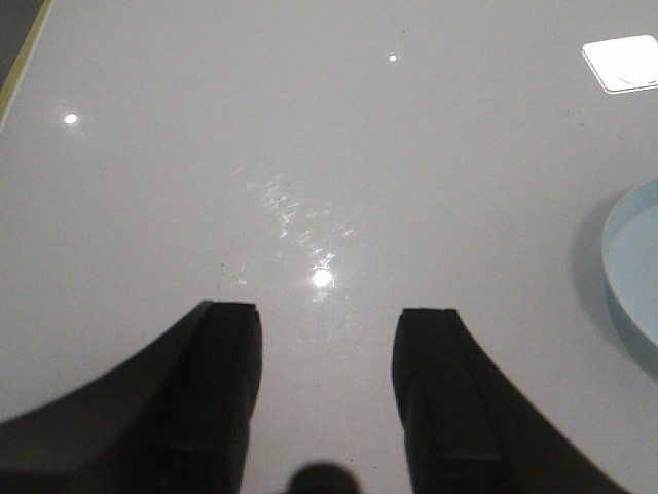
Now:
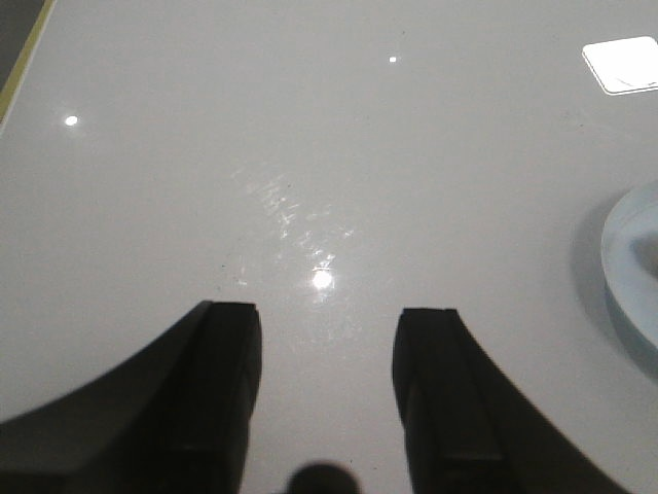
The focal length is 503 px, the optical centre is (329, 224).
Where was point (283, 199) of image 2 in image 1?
[283, 197]
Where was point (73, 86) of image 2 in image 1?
[72, 85]
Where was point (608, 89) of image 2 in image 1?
[608, 87]
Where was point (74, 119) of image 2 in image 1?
[73, 118]
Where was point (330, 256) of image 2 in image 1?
[330, 255]
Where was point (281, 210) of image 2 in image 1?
[280, 209]
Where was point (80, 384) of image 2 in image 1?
[79, 383]
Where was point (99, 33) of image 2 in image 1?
[98, 32]
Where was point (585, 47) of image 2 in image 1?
[585, 46]
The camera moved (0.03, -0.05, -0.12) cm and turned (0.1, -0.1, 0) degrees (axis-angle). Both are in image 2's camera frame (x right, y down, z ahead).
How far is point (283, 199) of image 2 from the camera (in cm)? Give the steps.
In image 1: (283, 197)
Lens distortion: small
Corrected for the turn = (283, 197) rotated by (-0.1, 0.1, 0) degrees = (284, 198)
Parallax in x = 284 - 283 = 1 px, too small to triangulate
Depth ≈ 46.1 cm
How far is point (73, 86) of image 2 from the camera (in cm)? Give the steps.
In image 1: (72, 85)
Lens distortion: small
Corrected for the turn = (72, 85) rotated by (-0.1, 0.1, 0) degrees = (73, 86)
Parallax in x = 73 - 73 = 0 px, too small to triangulate
Depth ≈ 60.2 cm
